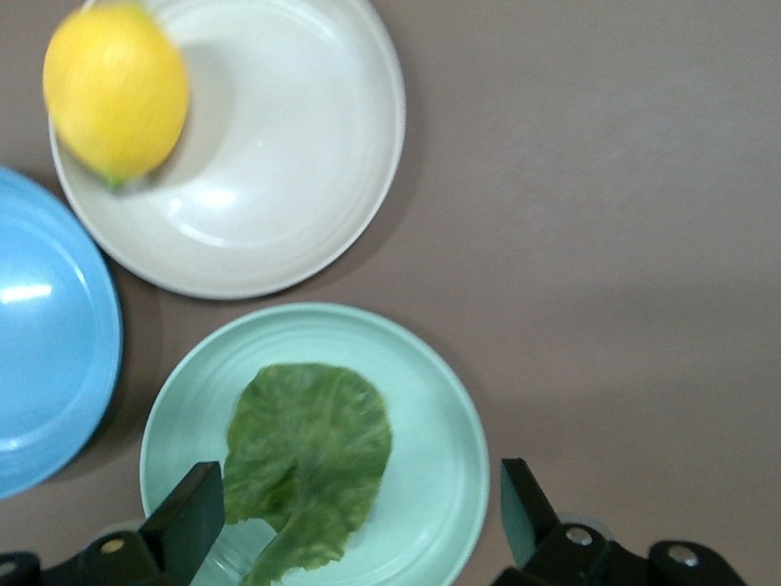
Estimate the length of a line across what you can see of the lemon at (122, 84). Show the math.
Physical size ≈ 7.3 cm
Edges: (58, 133), (175, 45)
Apparent size = √((175 − 58)² + (133 − 45)²) = 146 px
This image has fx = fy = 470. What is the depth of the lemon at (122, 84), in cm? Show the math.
Depth = focal length × physical size ÷ apparent size = 470 × 7.3 ÷ 146 = 23.5 cm
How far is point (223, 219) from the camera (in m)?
0.280
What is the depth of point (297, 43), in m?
0.273
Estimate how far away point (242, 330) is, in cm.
26.6
